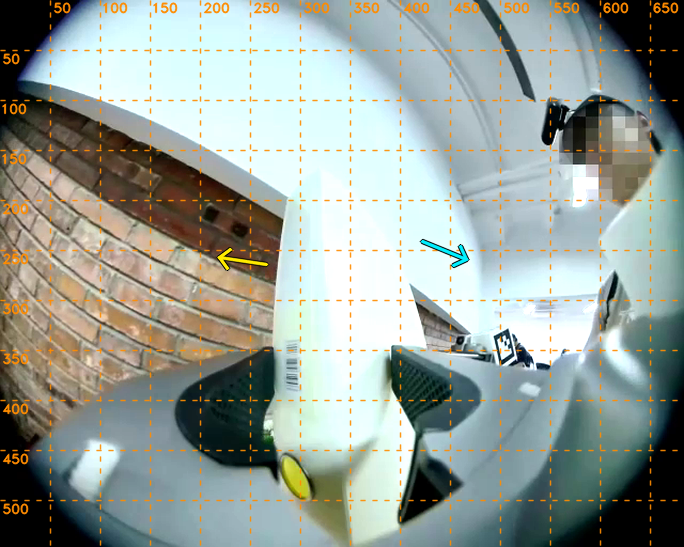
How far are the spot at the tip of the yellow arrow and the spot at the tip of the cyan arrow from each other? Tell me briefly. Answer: I'd say 1644 mm.
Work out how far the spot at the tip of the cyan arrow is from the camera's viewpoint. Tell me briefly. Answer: That's 1205 mm.
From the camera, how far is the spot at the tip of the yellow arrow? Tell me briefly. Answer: About 310 mm from the camera.
